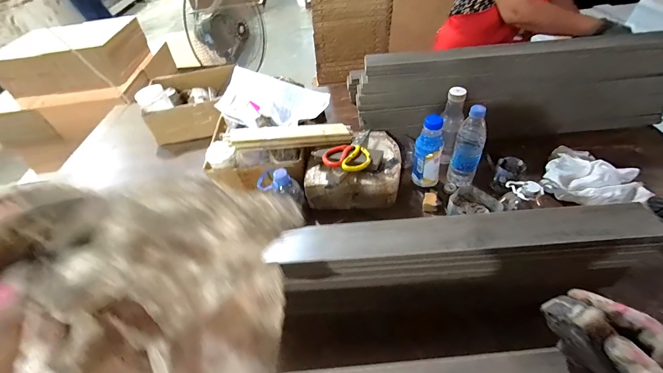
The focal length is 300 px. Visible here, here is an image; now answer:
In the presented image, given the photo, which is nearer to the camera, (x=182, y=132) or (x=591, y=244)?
(x=591, y=244)

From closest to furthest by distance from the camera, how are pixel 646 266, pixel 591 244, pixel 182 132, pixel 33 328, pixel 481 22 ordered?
1. pixel 33 328
2. pixel 591 244
3. pixel 646 266
4. pixel 182 132
5. pixel 481 22

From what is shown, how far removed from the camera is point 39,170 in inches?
71.56

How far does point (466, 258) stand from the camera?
44.0 cm

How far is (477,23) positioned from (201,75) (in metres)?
1.014

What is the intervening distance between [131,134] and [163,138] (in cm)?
36.2

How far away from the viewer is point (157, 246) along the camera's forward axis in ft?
0.598

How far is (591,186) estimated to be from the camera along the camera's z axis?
68.9cm

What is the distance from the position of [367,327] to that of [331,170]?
334mm

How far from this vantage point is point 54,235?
0.189 metres

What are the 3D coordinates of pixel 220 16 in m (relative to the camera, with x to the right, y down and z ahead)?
(-0.484, -0.741, 1.324)

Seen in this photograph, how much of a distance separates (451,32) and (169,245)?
120.3 centimetres

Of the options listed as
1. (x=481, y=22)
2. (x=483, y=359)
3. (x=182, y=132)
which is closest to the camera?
(x=483, y=359)

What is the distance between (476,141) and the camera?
27.42 inches

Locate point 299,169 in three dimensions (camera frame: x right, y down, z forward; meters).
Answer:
(-0.078, -0.040, 0.730)

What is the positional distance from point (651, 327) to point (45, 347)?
426mm

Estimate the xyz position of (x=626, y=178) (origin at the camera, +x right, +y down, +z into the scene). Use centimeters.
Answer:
(64.6, -1.7, 66.5)

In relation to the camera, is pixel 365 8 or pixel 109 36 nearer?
pixel 365 8

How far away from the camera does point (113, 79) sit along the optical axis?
181.5cm

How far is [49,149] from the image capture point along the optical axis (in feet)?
5.955

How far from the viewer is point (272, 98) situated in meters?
0.867

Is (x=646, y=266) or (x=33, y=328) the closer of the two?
(x=33, y=328)

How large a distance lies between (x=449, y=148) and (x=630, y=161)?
46.9 centimetres
